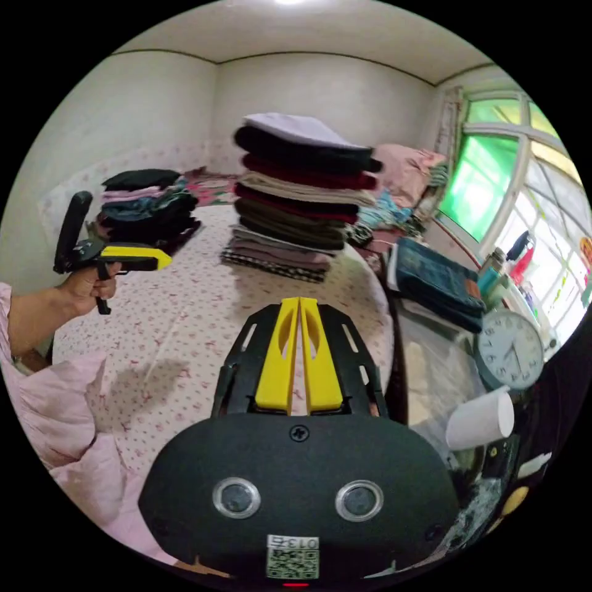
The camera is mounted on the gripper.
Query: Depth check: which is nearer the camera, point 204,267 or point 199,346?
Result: point 199,346
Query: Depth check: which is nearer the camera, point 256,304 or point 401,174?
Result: point 256,304
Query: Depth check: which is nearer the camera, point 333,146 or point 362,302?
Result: point 333,146
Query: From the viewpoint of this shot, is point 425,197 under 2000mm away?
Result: Yes
